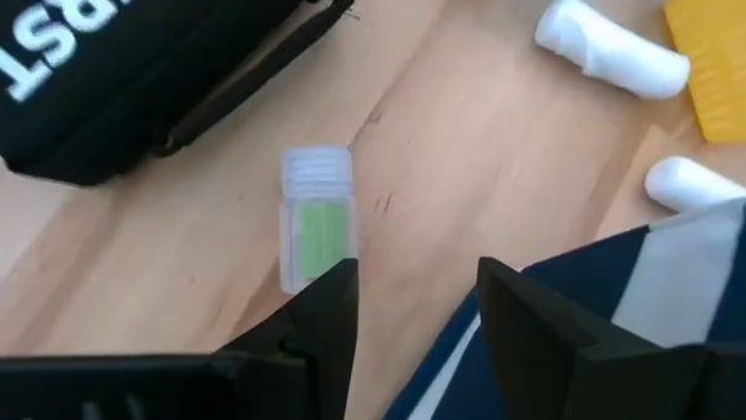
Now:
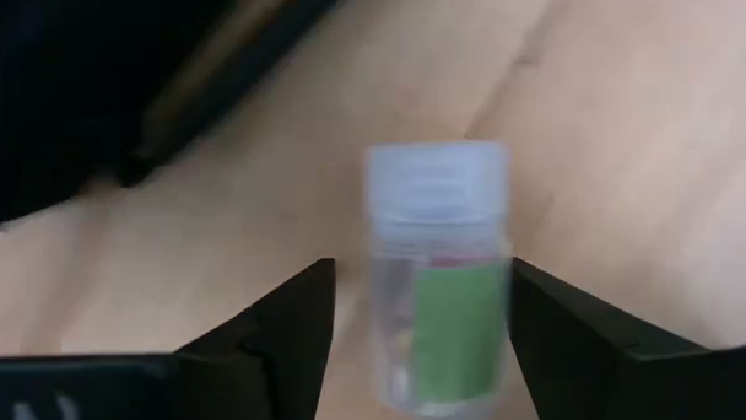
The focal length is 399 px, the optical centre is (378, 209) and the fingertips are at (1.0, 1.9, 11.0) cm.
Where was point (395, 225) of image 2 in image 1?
[297, 183]
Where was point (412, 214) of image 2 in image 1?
[306, 176]
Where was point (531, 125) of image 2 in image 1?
[377, 155]
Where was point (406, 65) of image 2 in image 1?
[307, 118]
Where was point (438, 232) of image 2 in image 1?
[318, 185]
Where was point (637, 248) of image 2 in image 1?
[445, 225]
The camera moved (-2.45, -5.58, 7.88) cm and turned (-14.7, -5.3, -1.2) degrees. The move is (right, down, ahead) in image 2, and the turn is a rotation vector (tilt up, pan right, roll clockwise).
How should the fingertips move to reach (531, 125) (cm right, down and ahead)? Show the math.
Same point in image 1: (377, 155)
Lens distortion: small
Without the rotation = (377, 155) rotated by (14.7, 5.3, 1.2) degrees = (418, 44)
Disparity in x = 418 - 531 = -113 px
Pixels from centre = 418 - 378 = 40 px
Depth = (focal length × move right - pixels from centre × move ahead) / disparity = (399 × (-2.45) - 40 × 7.88) / (-113) = (-977.55 - 315.2) / (-113) = -1292.75 / (-113) = 11.4 cm
Right of the camera = (x - centre x) × depth / focal length = (531 - 378) × 11.4 / 399 = 4.4 cm
Down from the camera = (y - centre y) × depth / focal length = (125 - 209) × 11.4 / 399 = -2.4 cm
From the fingertips = (right, down, depth) - fingertips = (4.4, -2.4, 11.4) - (1.0, 1.9, 11.0) = (3.4, -4.3, 0.4) cm
Between the fingers? no
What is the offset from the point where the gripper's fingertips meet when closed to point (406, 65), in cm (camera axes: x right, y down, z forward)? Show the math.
Same point in image 1: (307, 118)
Lens distortion: small
Without the rotation = (307, 118) rotated by (14.7, 5.3, 1.2) degrees = (343, 2)
Disparity in x = 343 - 406 = -63 px
Pixels from centre = 343 - 378 = -35 px
Depth = (focal length × move right - pixels from centre × move ahead) / disparity = (399 × (-2.45) - (-35) × 7.88) / (-63) = (-977.55 - (-275.8)) / (-63) = -701.75 / (-63) = 11.1 cm
Right of the camera = (x - centre x) × depth / focal length = (406 - 378) × 11.1 / 399 = 0.8 cm
Down from the camera = (y - centre y) × depth / focal length = (65 - 209) × 11.1 / 399 = -4.0 cm
From the fingertips = (right, down, depth) - fingertips = (0.8, -4.0, 11.1) - (1.0, 1.9, 11.0) = (-0.2, -5.9, 0.1) cm
Between the fingers? no
